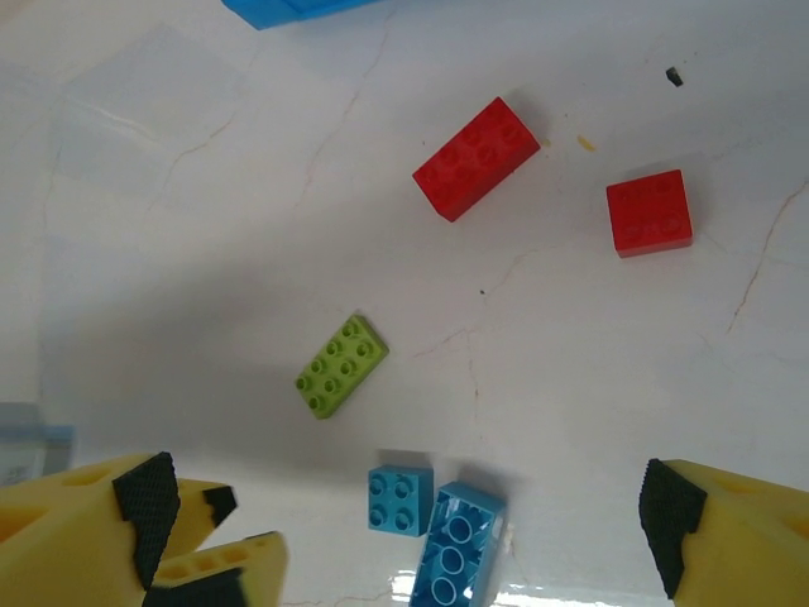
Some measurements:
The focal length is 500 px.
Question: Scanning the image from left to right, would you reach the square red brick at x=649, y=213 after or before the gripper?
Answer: after

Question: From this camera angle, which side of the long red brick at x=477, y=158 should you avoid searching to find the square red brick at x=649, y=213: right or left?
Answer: left

